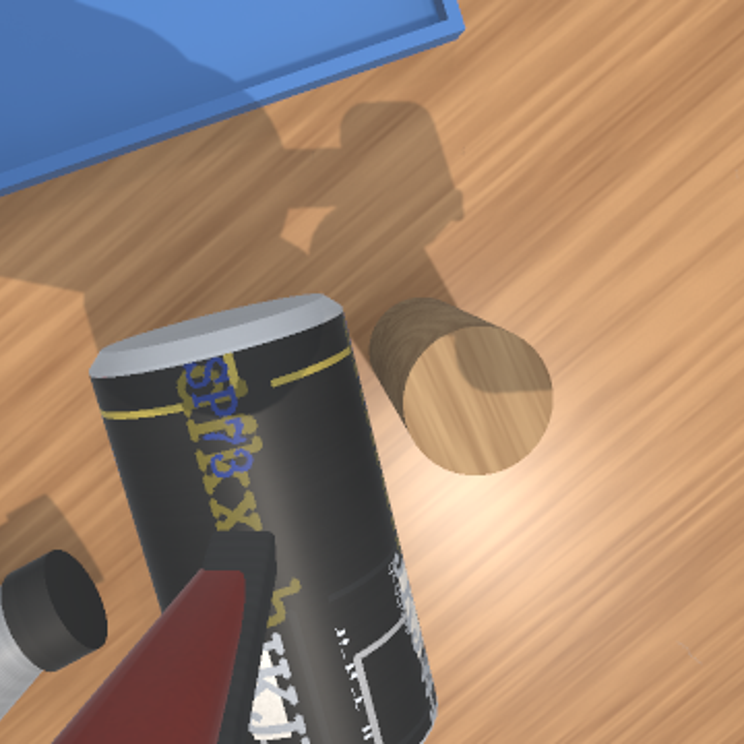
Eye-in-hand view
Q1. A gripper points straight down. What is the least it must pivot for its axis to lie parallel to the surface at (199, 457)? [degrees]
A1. 77°

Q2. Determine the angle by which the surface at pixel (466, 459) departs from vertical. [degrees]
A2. 90°

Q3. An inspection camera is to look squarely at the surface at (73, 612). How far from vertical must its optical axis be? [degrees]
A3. 90°

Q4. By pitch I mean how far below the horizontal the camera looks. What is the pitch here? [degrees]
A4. 79°

